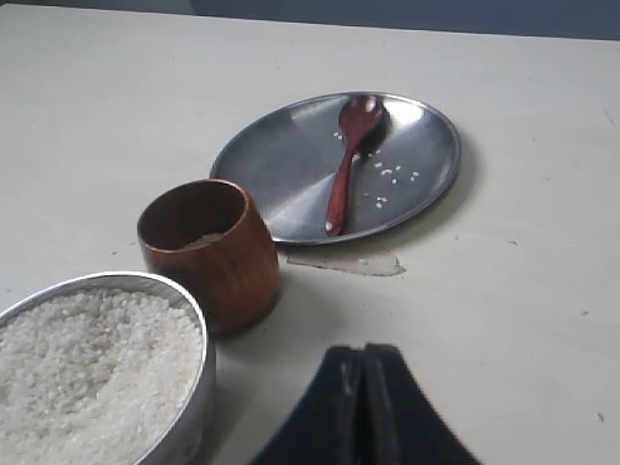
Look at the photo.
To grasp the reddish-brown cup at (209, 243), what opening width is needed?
Looks like 6.0 cm.
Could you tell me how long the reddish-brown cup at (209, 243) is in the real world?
I make the reddish-brown cup at (209, 243) about 9.2 cm.
